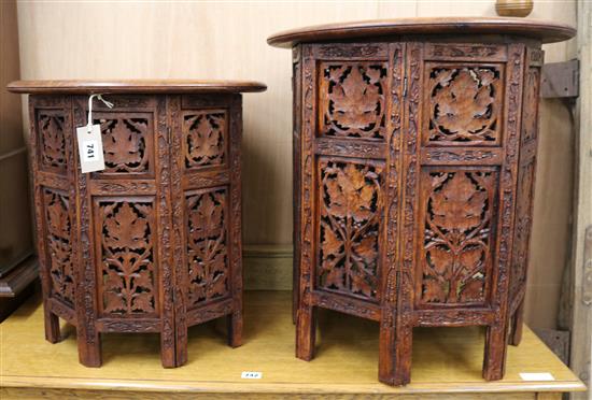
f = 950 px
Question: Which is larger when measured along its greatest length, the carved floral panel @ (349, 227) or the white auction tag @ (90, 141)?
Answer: The carved floral panel

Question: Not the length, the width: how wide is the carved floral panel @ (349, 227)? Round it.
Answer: 10 centimetres

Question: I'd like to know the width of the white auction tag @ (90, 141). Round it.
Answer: 4 centimetres

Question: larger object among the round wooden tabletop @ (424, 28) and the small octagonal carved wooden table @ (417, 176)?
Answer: The small octagonal carved wooden table

